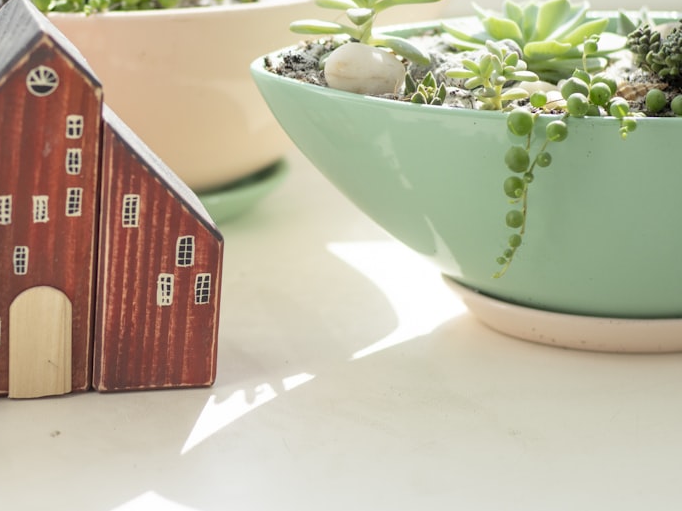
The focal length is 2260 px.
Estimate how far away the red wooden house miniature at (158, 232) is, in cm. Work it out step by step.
Endpoints: (109, 109), (98, 392)
True span ≈ 9.0 cm
Apparent span = √((109 − 98)² + (392 − 109)²) = 283 px
Distance from the camera = focal length × true span ÷ apparent span = 2260 × 9.0 ÷ 283 = 71.9 cm
